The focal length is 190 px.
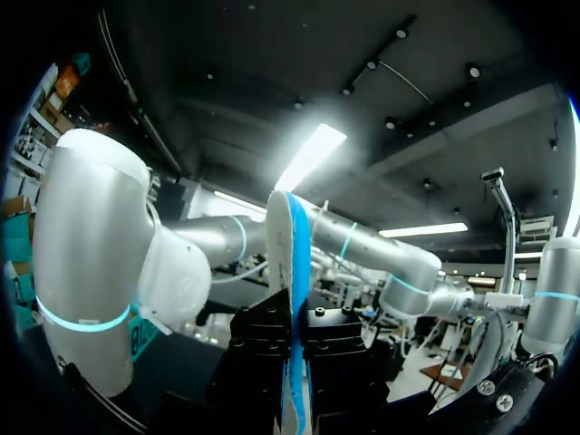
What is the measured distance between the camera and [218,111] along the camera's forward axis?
2512 millimetres

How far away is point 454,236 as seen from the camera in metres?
3.78

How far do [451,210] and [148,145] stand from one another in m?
7.02

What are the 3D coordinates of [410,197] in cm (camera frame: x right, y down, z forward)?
(216.9, -47.7, 310.5)

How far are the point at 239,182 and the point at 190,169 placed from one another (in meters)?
1.35

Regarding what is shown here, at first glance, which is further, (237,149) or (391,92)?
(237,149)

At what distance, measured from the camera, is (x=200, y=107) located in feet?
8.11

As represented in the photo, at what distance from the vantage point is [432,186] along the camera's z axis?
8.564 feet

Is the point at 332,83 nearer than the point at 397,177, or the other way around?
the point at 332,83

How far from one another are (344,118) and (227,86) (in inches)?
65.24

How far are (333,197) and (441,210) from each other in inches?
94.85

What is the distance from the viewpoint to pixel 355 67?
136.3 centimetres

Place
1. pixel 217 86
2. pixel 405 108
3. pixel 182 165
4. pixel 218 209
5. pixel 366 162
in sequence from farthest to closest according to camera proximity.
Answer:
pixel 218 209
pixel 182 165
pixel 366 162
pixel 217 86
pixel 405 108

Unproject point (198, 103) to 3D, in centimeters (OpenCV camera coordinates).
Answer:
(-157.6, -194.1, 239.3)

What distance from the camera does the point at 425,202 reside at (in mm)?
3095

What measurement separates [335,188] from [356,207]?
821 millimetres

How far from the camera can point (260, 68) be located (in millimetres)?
1669

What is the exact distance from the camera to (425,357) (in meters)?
2.10

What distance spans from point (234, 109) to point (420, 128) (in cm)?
254.9

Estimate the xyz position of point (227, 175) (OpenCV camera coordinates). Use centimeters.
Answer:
(-171.1, -119.8, 455.3)

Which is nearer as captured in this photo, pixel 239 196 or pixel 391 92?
pixel 391 92

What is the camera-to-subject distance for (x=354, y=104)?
1846 millimetres

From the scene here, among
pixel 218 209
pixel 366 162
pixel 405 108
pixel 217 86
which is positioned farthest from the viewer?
pixel 218 209
